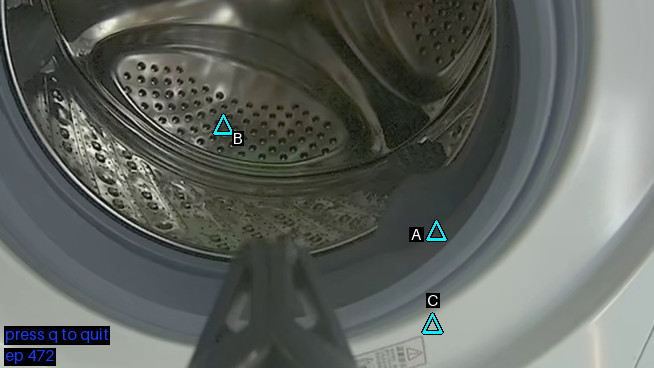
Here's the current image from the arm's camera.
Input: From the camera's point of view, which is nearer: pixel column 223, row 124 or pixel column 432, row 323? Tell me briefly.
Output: Pixel column 432, row 323 is the nearer one.
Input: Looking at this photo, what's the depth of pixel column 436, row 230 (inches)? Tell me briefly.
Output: About 14.5 inches.
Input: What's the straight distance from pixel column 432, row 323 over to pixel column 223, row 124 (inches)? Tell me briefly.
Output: Roughly 17.3 inches in a straight line.
